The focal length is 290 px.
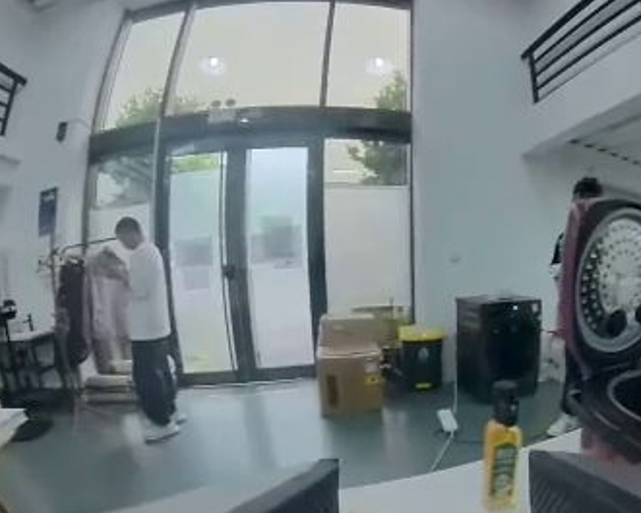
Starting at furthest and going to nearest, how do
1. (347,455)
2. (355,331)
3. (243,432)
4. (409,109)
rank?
1. (409,109)
2. (355,331)
3. (243,432)
4. (347,455)

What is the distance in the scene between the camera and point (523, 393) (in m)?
1.78

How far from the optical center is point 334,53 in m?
3.02

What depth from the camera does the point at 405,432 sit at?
1668 mm

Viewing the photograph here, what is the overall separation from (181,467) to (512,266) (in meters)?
3.24

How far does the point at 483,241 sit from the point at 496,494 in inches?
106.96

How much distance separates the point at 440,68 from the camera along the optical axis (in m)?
2.73

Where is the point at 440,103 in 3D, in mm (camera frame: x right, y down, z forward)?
(1099, -1613, 2721)

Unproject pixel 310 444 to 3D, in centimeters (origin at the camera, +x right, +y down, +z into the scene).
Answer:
(-13.5, 120.1, 172.7)

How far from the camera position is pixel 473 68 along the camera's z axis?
105.04 inches

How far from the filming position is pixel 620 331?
0.28m

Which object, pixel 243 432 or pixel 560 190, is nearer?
pixel 243 432

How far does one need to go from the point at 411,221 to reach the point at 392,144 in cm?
84.7

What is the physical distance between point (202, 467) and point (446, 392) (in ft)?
6.32

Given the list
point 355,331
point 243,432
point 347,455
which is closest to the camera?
point 347,455

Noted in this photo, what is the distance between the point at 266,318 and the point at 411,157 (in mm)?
2169

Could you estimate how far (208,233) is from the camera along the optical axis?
3.02 metres

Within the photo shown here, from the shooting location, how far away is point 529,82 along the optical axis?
2.56 m

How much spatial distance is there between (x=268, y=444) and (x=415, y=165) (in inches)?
107.62

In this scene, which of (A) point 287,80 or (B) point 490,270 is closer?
(B) point 490,270

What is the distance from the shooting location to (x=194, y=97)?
3.09 metres

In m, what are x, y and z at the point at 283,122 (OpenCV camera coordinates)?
(-0.407, -1.307, 2.971)

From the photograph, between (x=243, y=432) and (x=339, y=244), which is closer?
(x=243, y=432)
